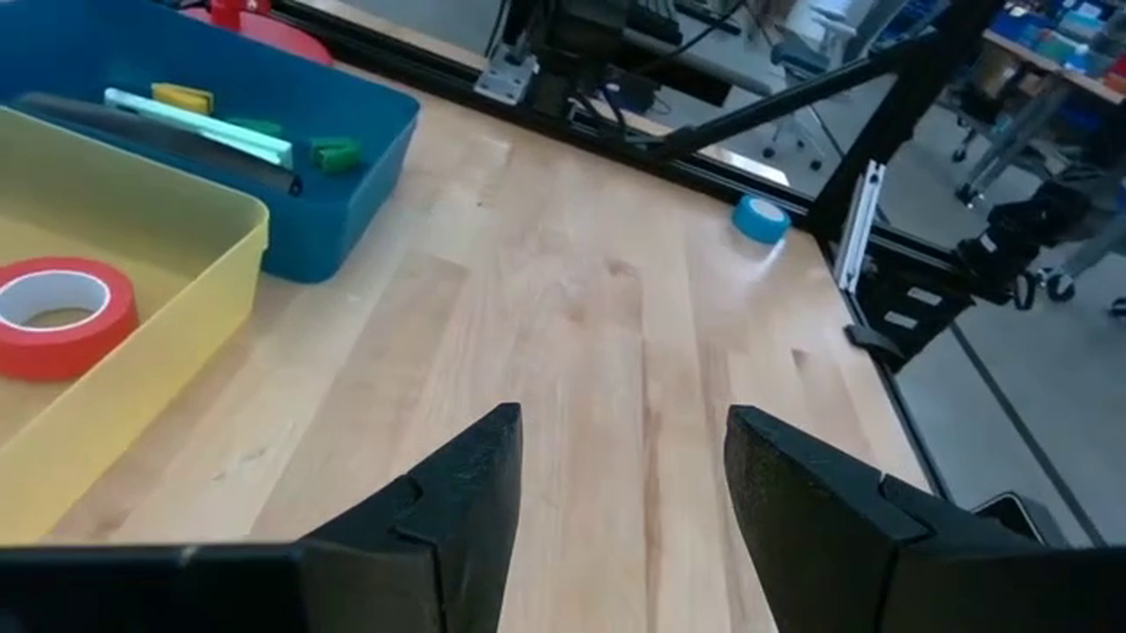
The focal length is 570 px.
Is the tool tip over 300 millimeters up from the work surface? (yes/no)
No.

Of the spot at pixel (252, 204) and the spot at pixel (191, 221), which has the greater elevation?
The spot at pixel (252, 204).

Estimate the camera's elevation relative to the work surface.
265 millimeters.

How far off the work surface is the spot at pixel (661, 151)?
24 millimeters.

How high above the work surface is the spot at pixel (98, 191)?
38 millimeters.

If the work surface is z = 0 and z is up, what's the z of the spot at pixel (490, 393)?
0 millimeters.

